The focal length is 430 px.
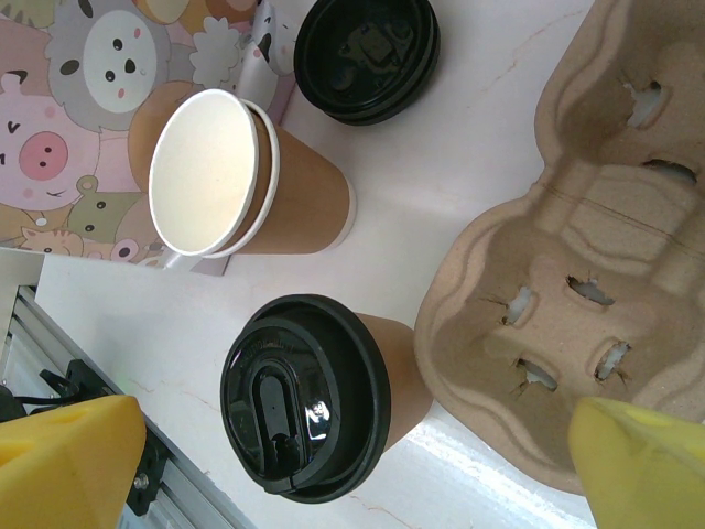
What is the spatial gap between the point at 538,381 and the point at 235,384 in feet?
0.468

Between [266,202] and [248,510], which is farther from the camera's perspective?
[248,510]

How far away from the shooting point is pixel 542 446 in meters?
0.173

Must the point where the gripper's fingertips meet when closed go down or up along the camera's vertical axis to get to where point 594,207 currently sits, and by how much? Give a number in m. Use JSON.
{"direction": "up", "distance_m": 0.056}

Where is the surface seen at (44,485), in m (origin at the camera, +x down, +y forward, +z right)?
(0.034, 0.067, -0.048)

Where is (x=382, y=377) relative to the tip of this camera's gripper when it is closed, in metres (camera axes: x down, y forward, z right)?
(0.011, 0.076, 0.011)

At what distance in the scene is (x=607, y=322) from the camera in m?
0.196

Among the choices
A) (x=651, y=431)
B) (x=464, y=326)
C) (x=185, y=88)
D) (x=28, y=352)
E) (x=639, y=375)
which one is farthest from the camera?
(x=28, y=352)

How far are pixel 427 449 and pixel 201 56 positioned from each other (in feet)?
0.839

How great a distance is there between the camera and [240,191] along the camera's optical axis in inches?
8.13

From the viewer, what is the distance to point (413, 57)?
247 millimetres

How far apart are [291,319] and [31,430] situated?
112mm

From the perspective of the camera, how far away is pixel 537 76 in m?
0.233

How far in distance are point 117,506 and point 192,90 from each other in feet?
0.709

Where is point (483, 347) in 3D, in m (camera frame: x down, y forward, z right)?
(0.043, 0.224, 0.069)

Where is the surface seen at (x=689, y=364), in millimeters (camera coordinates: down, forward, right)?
(34, 148, 117)

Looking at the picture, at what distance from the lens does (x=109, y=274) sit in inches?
18.62

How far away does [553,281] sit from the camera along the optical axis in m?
0.210

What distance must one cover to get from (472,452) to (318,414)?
0.368 feet

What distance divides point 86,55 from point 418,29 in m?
0.175

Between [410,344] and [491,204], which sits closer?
[410,344]

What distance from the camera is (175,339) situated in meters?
0.395

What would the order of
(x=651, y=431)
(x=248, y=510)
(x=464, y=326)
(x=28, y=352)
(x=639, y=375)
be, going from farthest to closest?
1. (x=28, y=352)
2. (x=248, y=510)
3. (x=464, y=326)
4. (x=639, y=375)
5. (x=651, y=431)

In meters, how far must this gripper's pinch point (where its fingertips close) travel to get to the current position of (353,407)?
0.074

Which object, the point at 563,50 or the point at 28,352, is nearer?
the point at 563,50

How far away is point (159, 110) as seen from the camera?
0.237 m

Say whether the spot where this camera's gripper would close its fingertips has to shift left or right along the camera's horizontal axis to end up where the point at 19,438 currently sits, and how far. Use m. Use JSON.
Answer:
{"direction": "left", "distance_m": 0.057}
